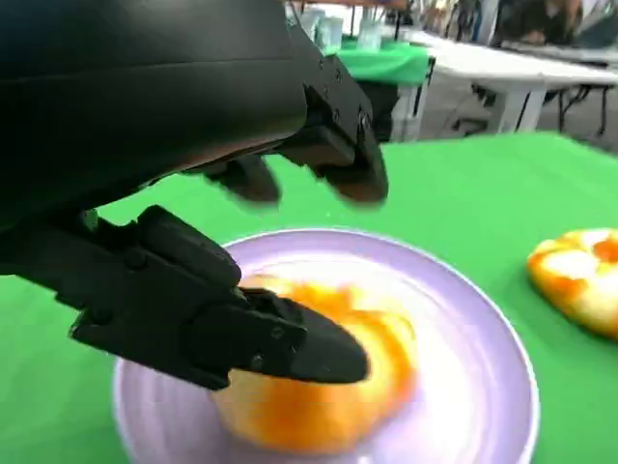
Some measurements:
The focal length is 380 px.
> does pixel (12, 280) exceed 54cm in distance from the camera
(yes/no)
no
> What's the range from the camera to pixel (211, 447)? Measure in cm.
15.9cm
> Determine whether pixel (585, 388) is positioned at a distance of less than 40cm from the camera. (yes/no)
yes
> Distance of pixel (448, 362) from the lens? Measure in cm.
20.2cm
> Checking: how far is pixel (12, 280) from pixel (211, 447)? Measure in cm.
19.5cm
> Measure how much further back pixel (343, 52) is relative to pixel (410, 212). Measure in cm.
41.6cm
